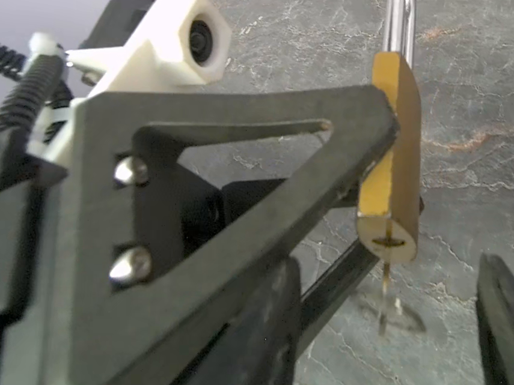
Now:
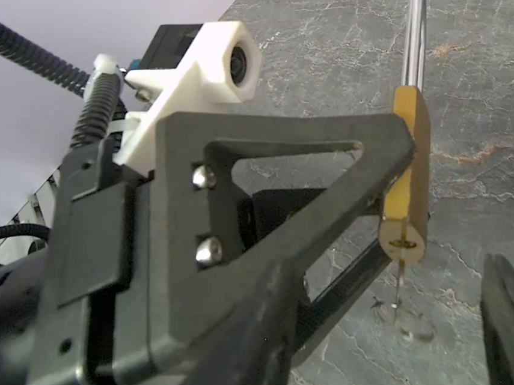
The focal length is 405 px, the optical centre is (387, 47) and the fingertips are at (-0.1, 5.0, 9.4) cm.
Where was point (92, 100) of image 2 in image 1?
[21, 85]
